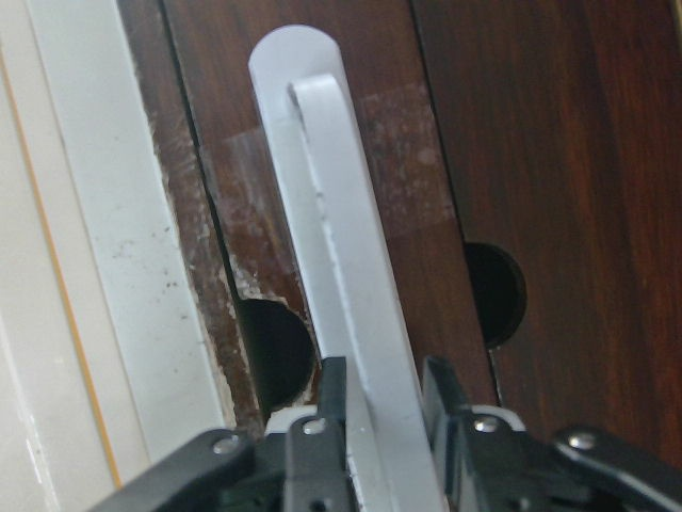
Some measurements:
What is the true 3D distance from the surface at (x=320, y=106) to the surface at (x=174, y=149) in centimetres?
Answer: 5.6
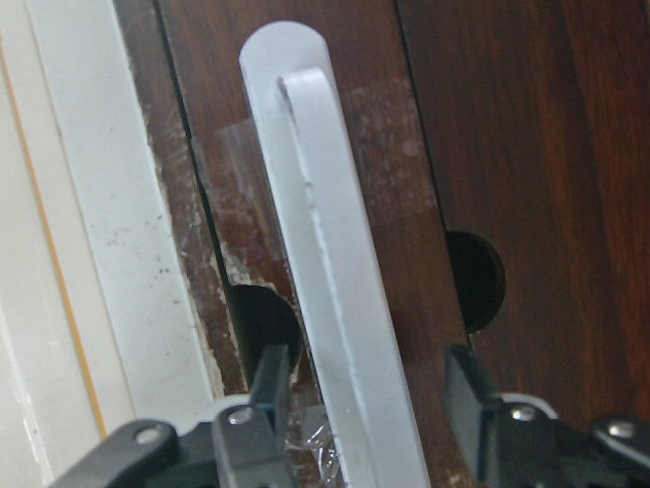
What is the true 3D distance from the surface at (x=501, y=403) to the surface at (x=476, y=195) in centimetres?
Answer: 8.4
